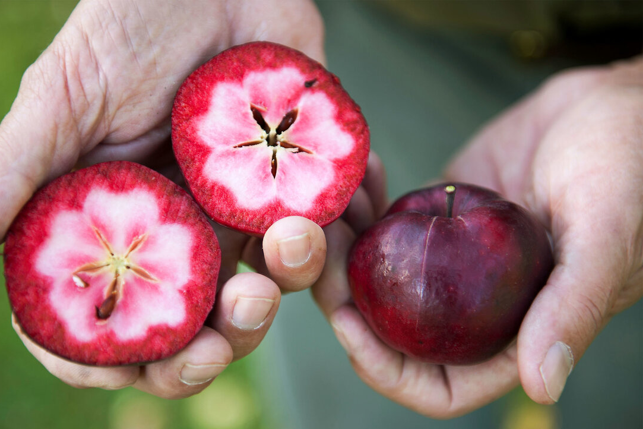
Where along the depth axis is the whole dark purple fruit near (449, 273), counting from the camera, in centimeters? The camera is 26.0 cm from the whole dark purple fruit near (449, 273).
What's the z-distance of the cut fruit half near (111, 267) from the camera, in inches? Estimated at 10.7 in.
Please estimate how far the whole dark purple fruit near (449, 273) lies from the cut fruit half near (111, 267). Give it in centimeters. Around 11.1 cm, point to point.
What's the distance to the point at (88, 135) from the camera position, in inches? About 11.0 in from the camera.
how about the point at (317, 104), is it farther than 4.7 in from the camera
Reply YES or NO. YES
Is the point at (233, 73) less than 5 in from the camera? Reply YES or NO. NO
